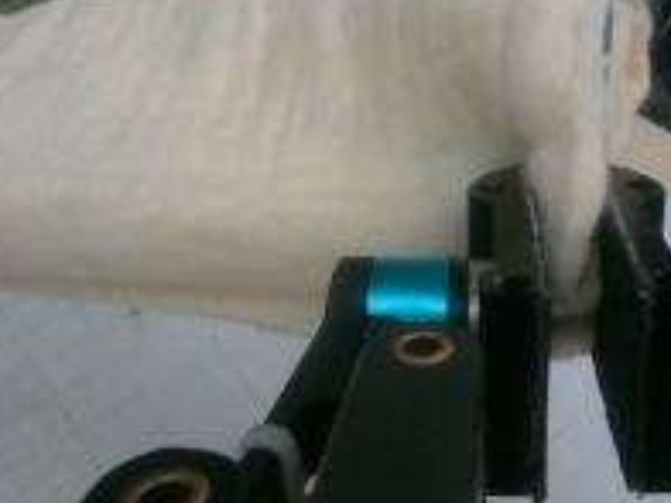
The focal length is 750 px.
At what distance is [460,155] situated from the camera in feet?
0.45

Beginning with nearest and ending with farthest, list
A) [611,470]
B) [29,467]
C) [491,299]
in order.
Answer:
1. [491,299]
2. [611,470]
3. [29,467]

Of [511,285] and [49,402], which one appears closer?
[511,285]

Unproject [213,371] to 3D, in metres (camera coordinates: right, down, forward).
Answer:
(-0.046, 0.047, 0.317)

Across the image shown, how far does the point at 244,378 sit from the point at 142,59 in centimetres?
16.7

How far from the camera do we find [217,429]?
0.975ft

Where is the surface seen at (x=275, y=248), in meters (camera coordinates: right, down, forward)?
(-0.011, -0.001, 0.152)

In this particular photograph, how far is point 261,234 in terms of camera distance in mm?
151

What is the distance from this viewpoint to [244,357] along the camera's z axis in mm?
320

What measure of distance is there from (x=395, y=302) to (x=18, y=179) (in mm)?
109

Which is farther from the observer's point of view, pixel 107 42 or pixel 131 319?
pixel 131 319

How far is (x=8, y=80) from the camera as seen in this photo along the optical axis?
0.593 feet

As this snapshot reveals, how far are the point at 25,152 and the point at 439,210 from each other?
8.7 cm

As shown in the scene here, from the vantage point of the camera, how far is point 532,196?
0.10m

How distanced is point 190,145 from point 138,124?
0.01 metres

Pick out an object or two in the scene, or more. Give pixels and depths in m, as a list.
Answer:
- cloth [203,138]: 0.160 m

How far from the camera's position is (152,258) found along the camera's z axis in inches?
6.35

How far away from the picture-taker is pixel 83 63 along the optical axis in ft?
0.59
